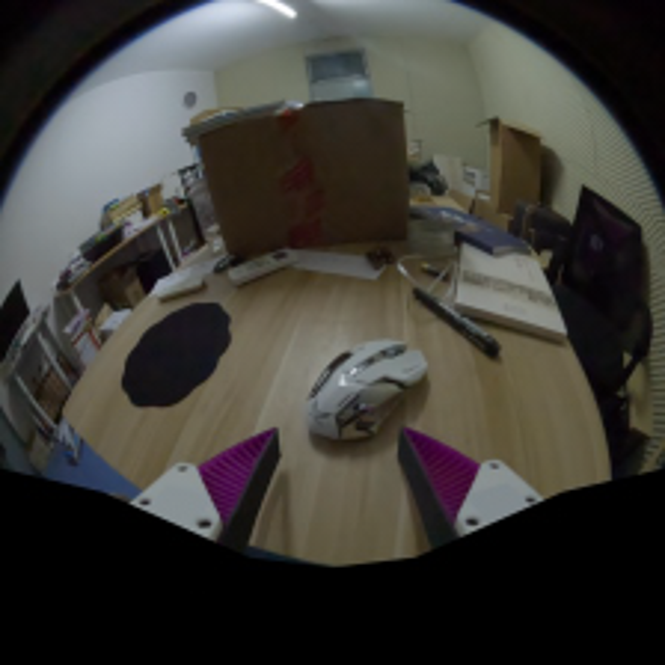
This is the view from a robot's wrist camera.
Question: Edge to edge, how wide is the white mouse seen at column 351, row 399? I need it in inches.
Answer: 2.5 inches

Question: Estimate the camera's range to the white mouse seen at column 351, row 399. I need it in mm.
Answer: 195 millimetres

